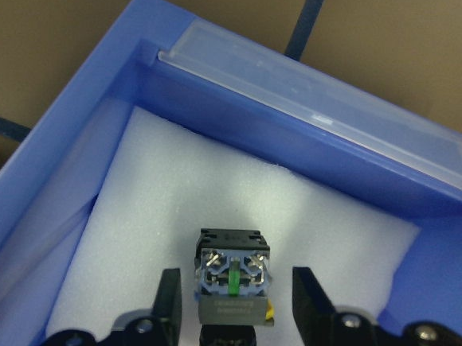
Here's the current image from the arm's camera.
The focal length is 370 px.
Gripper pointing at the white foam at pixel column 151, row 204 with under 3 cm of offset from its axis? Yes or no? no
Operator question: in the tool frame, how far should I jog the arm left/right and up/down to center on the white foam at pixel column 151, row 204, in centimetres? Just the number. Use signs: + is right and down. (-4.3, -2.7)
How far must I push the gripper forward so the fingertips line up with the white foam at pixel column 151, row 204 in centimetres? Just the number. 4.2
